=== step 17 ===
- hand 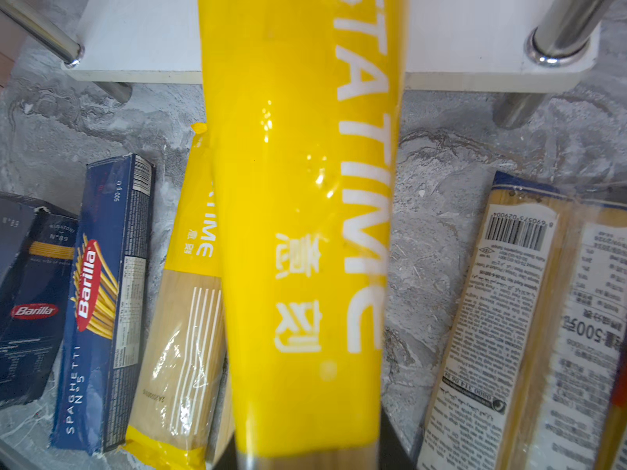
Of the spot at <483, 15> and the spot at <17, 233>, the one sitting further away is the spot at <17, 233>.
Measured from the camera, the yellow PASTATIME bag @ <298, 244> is 57 mm away.
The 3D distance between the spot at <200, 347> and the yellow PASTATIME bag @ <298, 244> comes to 209 mm.
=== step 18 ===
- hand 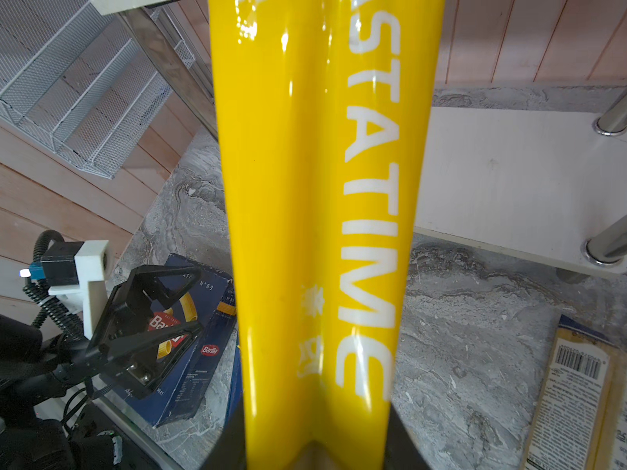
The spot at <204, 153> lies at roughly 655 mm from the camera.
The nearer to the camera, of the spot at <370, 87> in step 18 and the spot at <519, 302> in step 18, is the spot at <370, 87> in step 18.
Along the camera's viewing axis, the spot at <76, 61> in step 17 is 290 mm out.
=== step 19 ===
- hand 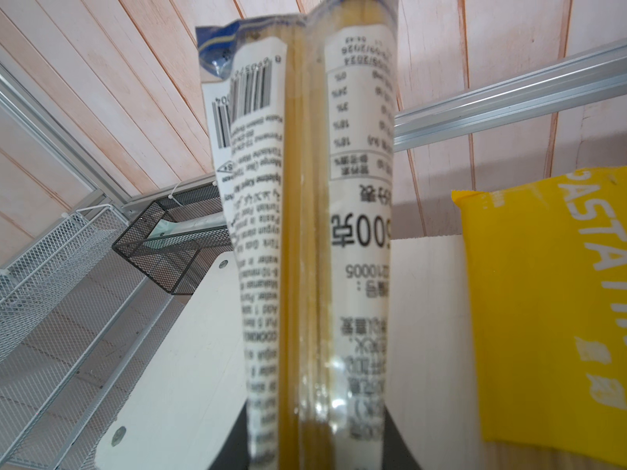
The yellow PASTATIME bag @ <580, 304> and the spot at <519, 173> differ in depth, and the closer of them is the yellow PASTATIME bag @ <580, 304>.
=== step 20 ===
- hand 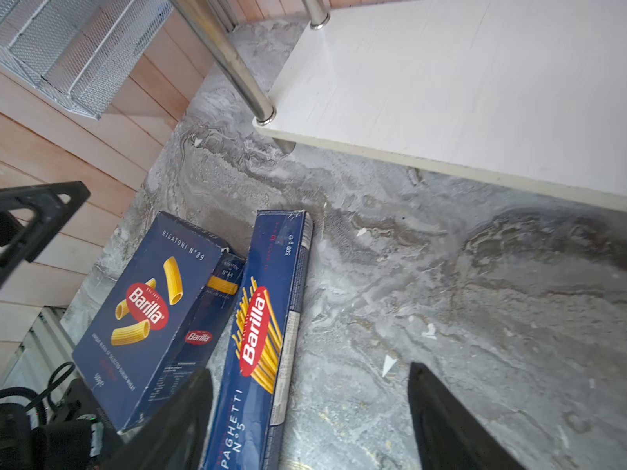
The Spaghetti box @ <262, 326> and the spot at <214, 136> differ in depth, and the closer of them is the Spaghetti box @ <262, 326>.
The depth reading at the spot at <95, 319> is 326 mm.
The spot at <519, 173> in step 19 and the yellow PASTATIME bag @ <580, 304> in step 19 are 264 mm apart.
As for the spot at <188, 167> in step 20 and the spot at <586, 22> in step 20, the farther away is the spot at <188, 167> in step 20.
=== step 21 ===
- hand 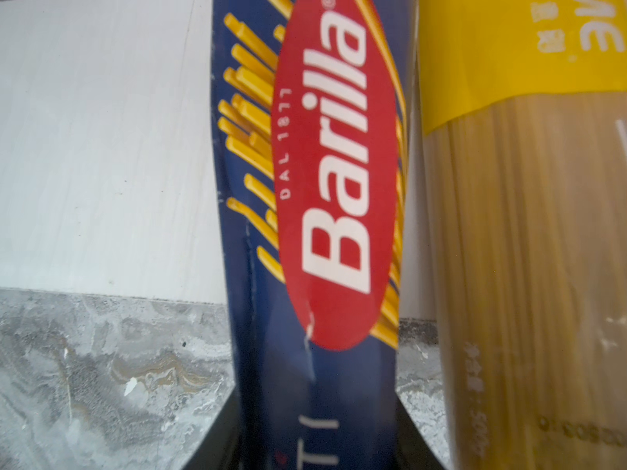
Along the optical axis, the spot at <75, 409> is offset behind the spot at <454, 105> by 78 mm.
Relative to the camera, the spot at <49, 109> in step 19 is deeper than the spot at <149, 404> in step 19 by 232 mm.
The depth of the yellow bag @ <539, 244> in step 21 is 90 mm.
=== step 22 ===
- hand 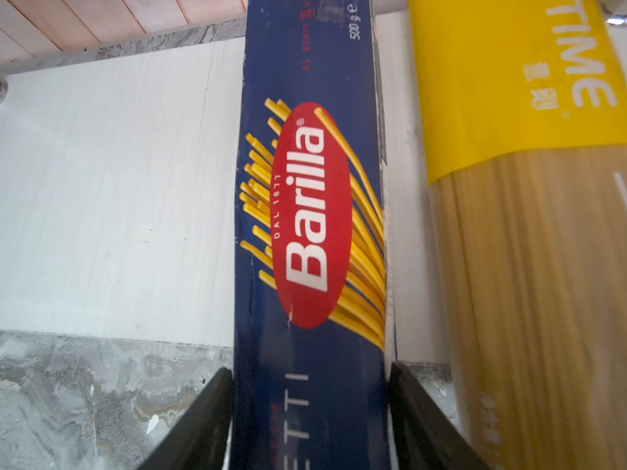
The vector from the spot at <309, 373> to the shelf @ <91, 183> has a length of 194 mm.
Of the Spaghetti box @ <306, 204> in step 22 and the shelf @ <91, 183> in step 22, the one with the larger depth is the shelf.
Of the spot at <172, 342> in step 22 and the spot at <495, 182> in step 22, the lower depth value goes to the spot at <495, 182> in step 22.
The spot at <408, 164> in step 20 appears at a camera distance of 257 mm.
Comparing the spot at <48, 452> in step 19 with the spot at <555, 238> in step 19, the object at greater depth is the spot at <48, 452> in step 19.
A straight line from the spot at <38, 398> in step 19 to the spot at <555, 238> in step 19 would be 705 mm long.
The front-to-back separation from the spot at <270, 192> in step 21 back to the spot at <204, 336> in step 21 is 131 mm.
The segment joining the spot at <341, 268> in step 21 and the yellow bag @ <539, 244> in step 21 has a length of 77 mm.
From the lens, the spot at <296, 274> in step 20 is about 289 mm away.
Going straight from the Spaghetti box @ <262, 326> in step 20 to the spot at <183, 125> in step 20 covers 471 mm.
